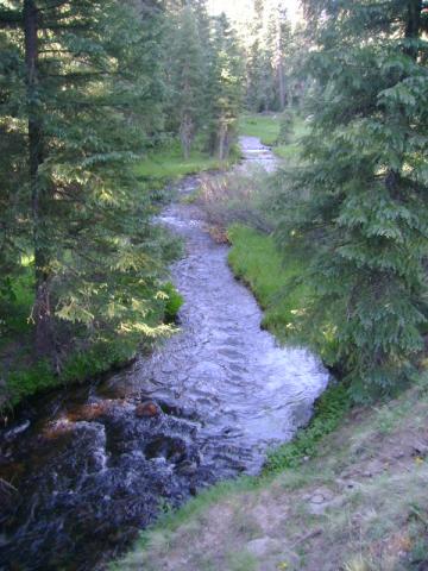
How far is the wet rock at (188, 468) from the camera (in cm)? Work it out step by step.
Edges: (177, 467), (197, 467)
Actual size ≈ 39.7 cm
Size in the image = 197 - 177 = 20 px
Focal length ≈ 490 px
Depth = focal length · actual size / size in the image = 490 · 39.7 / 20 = 972.6 cm
